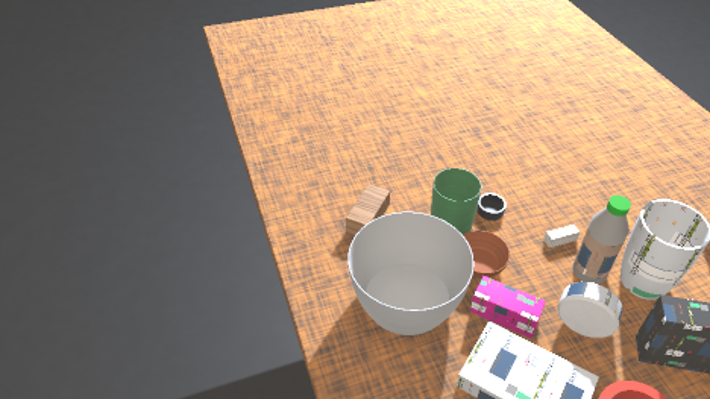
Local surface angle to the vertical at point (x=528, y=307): 89 deg
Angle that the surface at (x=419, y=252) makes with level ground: 70 deg
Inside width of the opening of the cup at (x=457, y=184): 75 millimetres
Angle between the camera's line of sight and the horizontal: 45 deg
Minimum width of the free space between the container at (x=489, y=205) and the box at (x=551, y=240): 80 millimetres
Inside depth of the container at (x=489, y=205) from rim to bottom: 15 millimetres
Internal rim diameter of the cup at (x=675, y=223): 90 millimetres
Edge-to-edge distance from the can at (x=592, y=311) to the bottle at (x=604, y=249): 65 millimetres
